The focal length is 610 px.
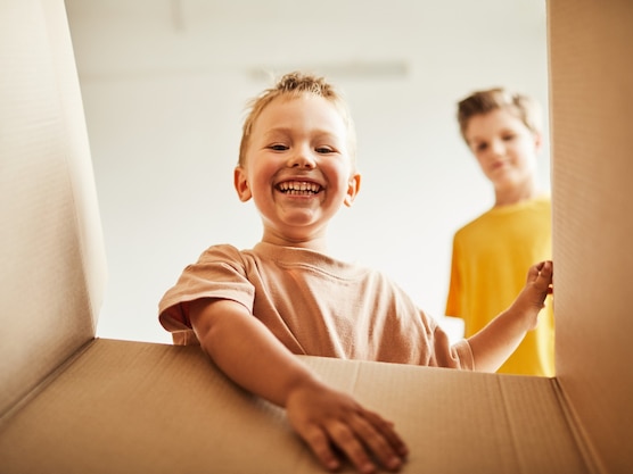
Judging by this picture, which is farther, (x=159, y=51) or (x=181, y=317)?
(x=159, y=51)

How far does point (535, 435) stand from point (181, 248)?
199 cm

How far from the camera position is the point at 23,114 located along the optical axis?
0.51 meters

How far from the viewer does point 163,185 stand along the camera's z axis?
2339mm

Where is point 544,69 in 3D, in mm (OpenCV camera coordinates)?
(880, -645, 2340)

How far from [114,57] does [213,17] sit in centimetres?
42

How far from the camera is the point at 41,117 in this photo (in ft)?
1.80

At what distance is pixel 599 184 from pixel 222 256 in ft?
1.36

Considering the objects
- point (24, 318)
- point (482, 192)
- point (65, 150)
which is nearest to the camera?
point (24, 318)

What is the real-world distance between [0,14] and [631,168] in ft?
1.59

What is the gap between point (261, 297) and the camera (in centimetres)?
67

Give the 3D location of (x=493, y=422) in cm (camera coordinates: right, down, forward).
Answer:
(13, 14, 45)

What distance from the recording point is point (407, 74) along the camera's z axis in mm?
2380

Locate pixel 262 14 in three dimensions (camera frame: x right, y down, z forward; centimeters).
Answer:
(-21, -86, 235)

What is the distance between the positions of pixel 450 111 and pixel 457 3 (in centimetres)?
39

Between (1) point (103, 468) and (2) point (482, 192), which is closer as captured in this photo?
(1) point (103, 468)

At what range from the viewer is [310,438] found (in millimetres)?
406

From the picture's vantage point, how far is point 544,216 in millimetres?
1453

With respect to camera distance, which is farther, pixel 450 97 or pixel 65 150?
pixel 450 97

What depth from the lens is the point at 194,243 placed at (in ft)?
7.60

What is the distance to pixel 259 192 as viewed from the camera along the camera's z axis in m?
0.79

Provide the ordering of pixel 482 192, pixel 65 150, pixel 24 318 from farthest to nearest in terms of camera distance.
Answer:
1. pixel 482 192
2. pixel 65 150
3. pixel 24 318

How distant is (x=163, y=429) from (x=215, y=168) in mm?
1981
